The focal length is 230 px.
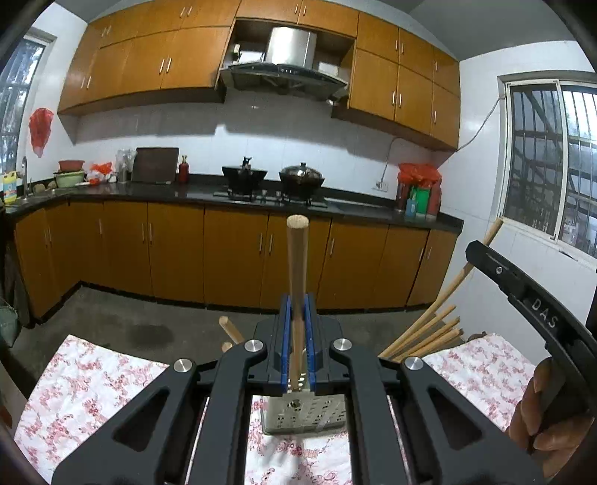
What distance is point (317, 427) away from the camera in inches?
10.27

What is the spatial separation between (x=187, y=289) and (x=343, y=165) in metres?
1.536

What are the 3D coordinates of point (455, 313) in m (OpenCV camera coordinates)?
(1.316, 0.594, 1.528)

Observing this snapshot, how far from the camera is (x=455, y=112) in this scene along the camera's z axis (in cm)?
145.8

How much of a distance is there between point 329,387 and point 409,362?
29mm

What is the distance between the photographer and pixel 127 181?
4.921 feet

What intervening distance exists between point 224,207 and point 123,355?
3.386 feet

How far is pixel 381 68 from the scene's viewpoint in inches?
50.30

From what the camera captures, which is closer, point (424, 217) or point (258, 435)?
point (258, 435)

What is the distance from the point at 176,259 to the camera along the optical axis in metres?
1.291

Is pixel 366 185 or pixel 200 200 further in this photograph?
pixel 366 185

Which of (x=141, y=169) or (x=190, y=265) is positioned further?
(x=141, y=169)

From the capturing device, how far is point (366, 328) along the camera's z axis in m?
1.499

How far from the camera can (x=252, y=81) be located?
1.309 m

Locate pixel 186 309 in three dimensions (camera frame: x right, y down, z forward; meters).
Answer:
(-0.767, 0.461, 1.408)

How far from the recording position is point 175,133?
5.018ft

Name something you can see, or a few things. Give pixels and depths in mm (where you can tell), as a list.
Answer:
- floral cloth (93,373)
- perforated holder (298,414): 235 mm

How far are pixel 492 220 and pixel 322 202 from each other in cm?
134.2
